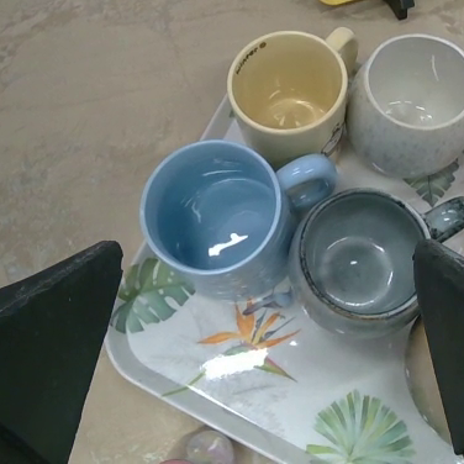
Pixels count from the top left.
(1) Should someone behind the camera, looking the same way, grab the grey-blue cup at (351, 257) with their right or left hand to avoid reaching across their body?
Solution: right
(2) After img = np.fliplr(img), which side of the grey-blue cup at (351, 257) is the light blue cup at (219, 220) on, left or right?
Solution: right
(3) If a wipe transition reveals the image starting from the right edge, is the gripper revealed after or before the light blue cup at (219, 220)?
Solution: before
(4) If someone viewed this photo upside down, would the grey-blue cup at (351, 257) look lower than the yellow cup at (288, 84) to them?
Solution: no
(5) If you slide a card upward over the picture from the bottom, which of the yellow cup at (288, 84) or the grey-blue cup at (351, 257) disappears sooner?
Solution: the grey-blue cup
